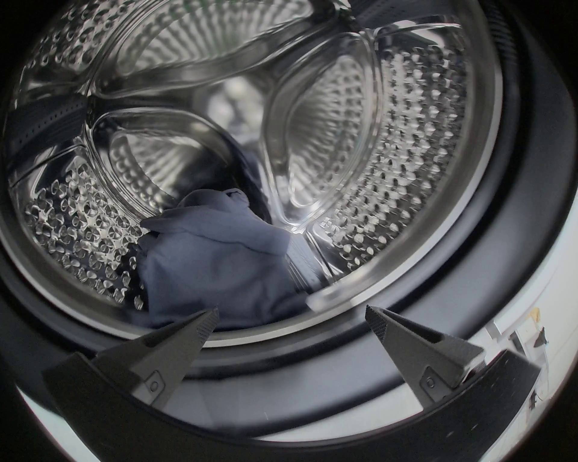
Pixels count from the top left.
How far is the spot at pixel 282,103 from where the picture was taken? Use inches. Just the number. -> 7.0
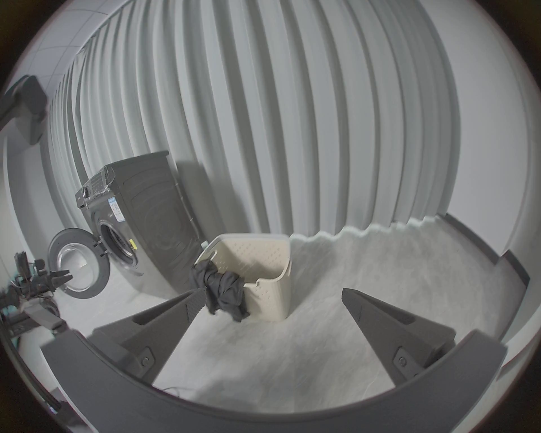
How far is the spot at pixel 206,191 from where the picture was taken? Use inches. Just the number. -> 40.9
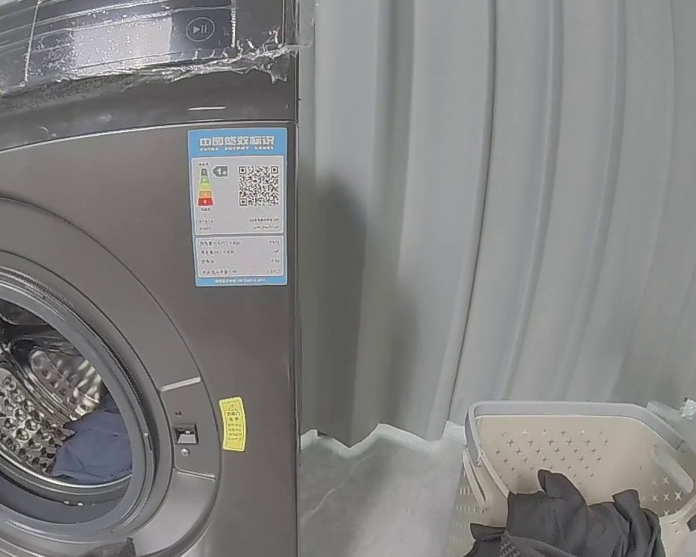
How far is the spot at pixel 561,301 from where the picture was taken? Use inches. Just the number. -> 39.9
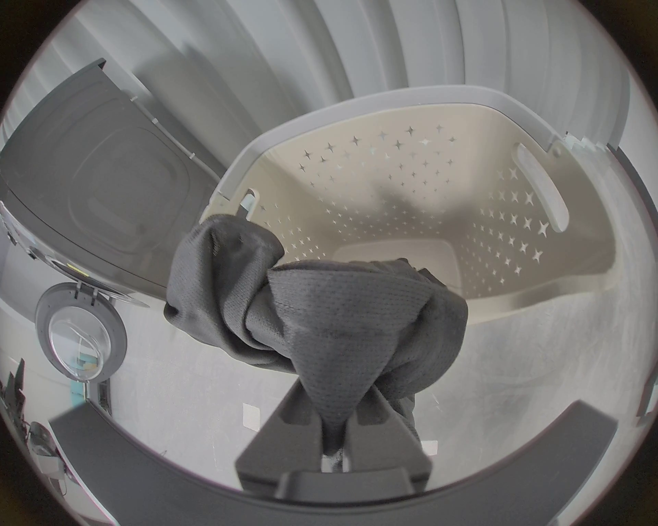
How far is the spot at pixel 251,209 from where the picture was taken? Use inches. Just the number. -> 10.2
